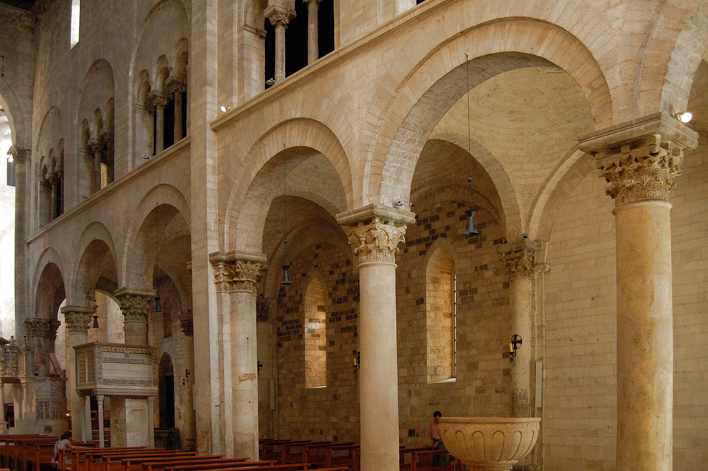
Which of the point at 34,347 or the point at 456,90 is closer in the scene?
the point at 456,90

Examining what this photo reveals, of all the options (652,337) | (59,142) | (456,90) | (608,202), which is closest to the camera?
(652,337)

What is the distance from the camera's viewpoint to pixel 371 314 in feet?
35.2

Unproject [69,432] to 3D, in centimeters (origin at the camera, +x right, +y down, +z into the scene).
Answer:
(-640, 443, 1652)

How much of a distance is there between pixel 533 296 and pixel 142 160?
10652 millimetres

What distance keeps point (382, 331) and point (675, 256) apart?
17.6ft

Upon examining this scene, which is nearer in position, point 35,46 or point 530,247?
point 530,247

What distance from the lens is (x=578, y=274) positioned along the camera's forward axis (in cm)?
1399

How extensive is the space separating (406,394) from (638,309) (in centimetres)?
1038

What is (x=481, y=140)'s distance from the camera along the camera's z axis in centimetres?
1444

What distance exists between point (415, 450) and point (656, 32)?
8808 millimetres

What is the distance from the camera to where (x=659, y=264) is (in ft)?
24.3

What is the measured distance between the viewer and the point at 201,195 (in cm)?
1487

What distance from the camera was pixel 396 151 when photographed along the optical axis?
433 inches

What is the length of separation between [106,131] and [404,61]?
13479 millimetres

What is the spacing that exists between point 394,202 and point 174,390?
59.3ft

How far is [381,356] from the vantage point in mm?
10664

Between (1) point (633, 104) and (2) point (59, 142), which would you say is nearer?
(1) point (633, 104)

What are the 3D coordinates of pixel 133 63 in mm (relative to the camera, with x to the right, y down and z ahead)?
(-5961, -4626, 19844)

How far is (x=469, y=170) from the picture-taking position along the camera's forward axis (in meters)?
15.7

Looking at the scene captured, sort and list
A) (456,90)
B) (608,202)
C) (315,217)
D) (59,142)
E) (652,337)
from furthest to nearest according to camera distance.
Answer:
(59,142)
(315,217)
(608,202)
(456,90)
(652,337)

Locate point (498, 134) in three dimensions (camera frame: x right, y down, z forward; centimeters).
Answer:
(284, -197, 1446)

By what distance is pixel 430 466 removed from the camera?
13969 mm
